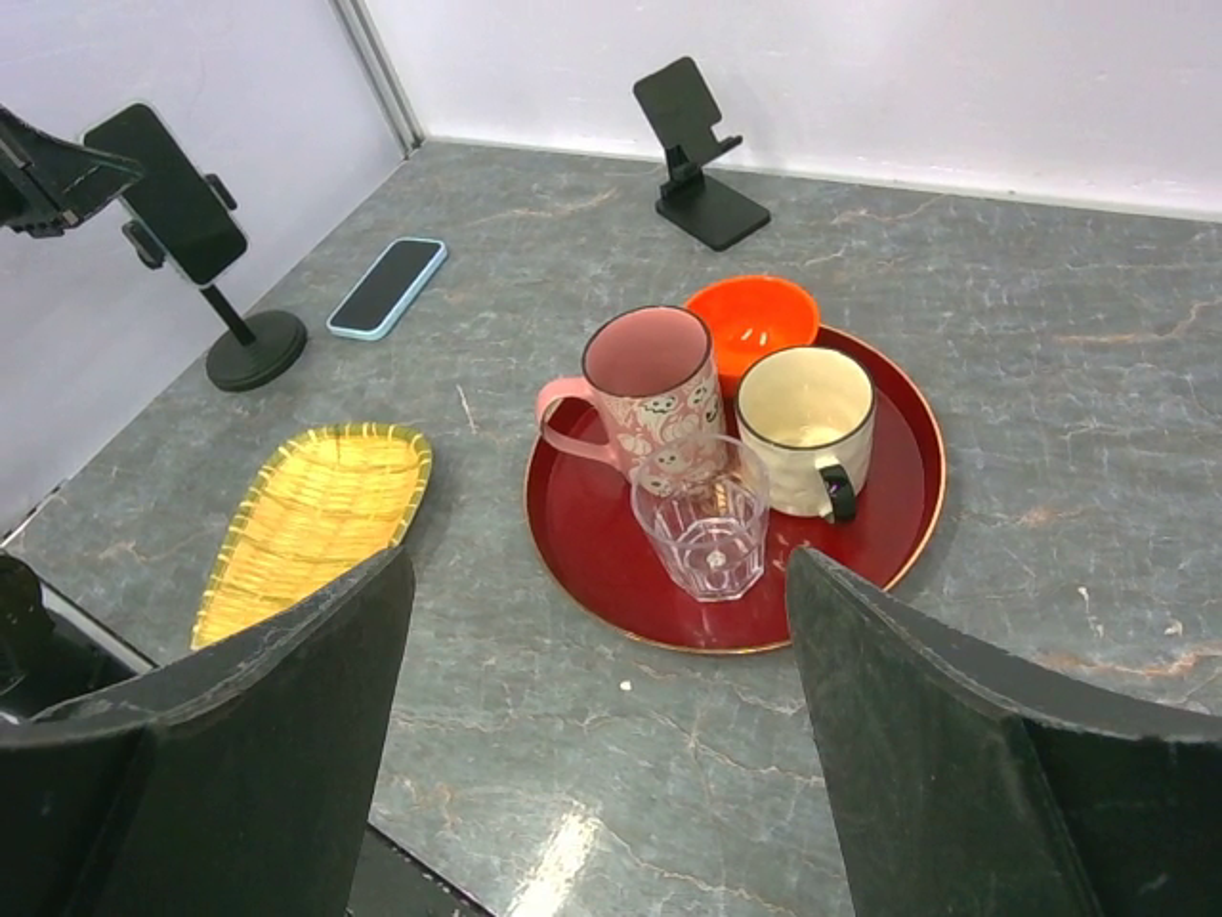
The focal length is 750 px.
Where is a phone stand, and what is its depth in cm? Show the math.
Pixel: (711, 211)
Opposite edges: (660, 70), (726, 247)
Size in pixels = √((726 − 660)² + (247 − 70)²) = 189 px
True size ≈ 17.4 cm
Depth = focal length × true size / size in pixels = 750 × 17.4 / 189 = 69.0 cm
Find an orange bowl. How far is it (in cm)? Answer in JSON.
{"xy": [757, 316], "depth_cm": 60.0}
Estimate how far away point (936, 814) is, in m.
0.083
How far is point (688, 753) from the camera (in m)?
0.450
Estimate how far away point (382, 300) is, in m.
0.798
